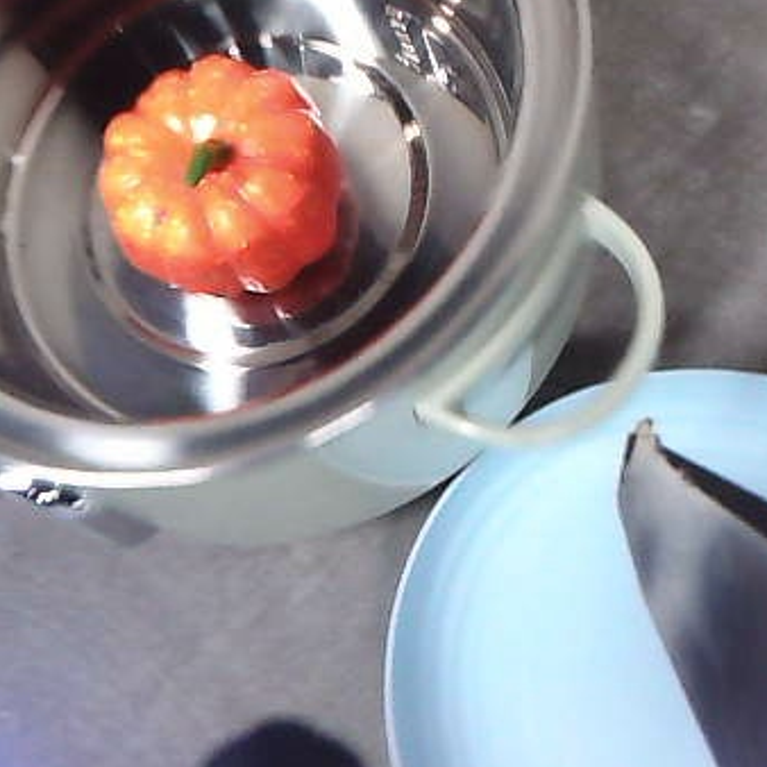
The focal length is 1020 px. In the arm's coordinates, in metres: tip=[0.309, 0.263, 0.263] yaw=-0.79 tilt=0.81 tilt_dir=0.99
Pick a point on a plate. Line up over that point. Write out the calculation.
Plate: pixel (591, 631)
Spot straight below the gripper: (408, 614)
Gap right in the picture ≈ 0.059 m
Gap up in the picture ≈ -0.005 m
Picture right, in the arm's axes = (cos(yaw), sin(yaw)) = (cos(-0.79), sin(-0.79)) = (0.704, -0.710)
Picture up, in the arm's axes = (-sin(yaw), cos(yaw)) = (0.710, 0.704)
Move = gap right × picture right + gap up × picture up = 0.059 × (0.704, -0.710) + (-0.005) × (0.710, 0.704) = (0.038, -0.045) m
New position = tip + move = (0.309, 0.263) + (0.038, -0.045) = (0.347, 0.218) m
Length of the move = √(0.038² + (-0.045)²) = 0.059 m
Lined up already (within 0.02 m)? 0.059 ≥ 0.02, so no
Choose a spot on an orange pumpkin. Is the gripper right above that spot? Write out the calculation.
Orange pumpkin: pixel (221, 171)
Spot straight below the gripper: (408, 614)
Gap right in the picture ≈ -0.042 m
Gap up in the picture ≈ 0.119 m
Picture right, in the arm's axes = (cos(yaw), sin(yaw)) = (cos(-0.79), sin(-0.79)) = (0.704, -0.710)
Picture up, in the arm's axes = (-sin(yaw), cos(yaw)) = (0.710, 0.704)
Move = gap right × picture right + gap up × picture up = -0.042 × (0.704, -0.710) + 0.119 × (0.710, 0.704) = (0.055, 0.114) m
New position = tip + move = (0.309, 0.263) + (0.055, 0.114) = (0.364, 0.377) m
Length of the move = √(0.055² + 0.114²) = 0.127 m
Lined up (within 0.02 m)? 0.127 ≥ 0.02, so no
